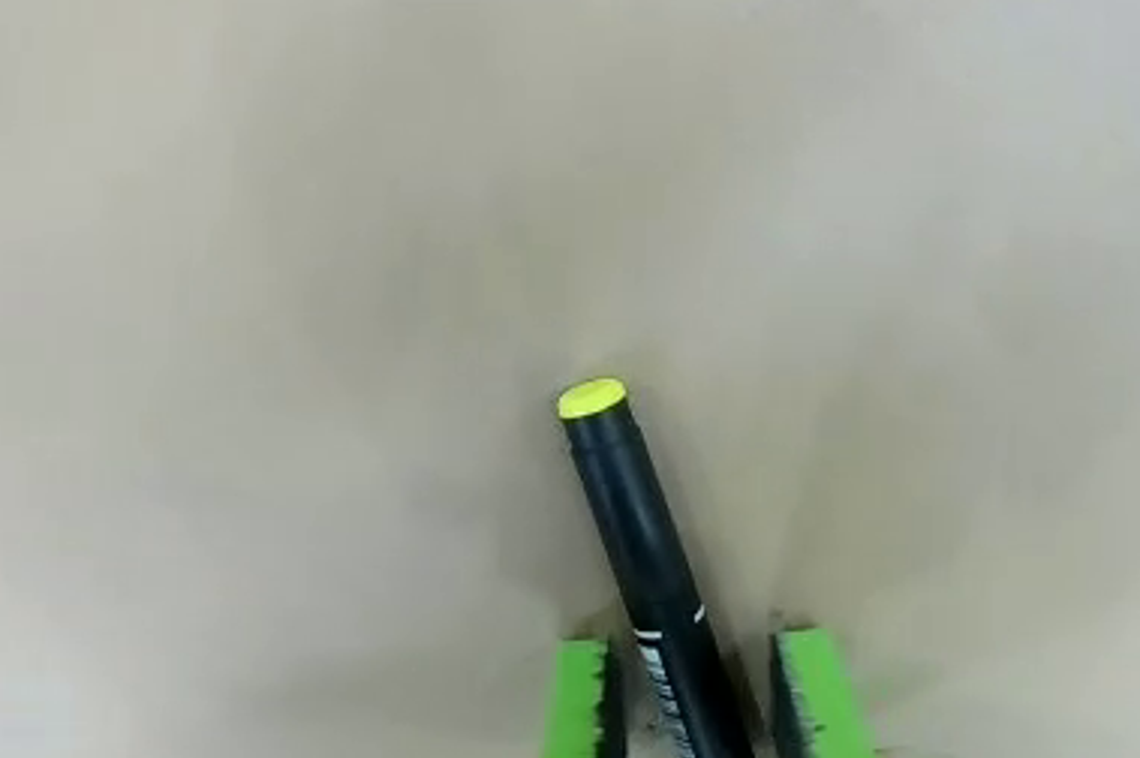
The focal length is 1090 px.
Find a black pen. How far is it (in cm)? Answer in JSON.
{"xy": [663, 606], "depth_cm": 14.5}
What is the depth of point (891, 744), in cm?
16.0
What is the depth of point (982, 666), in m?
0.155
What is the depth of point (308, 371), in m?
0.151
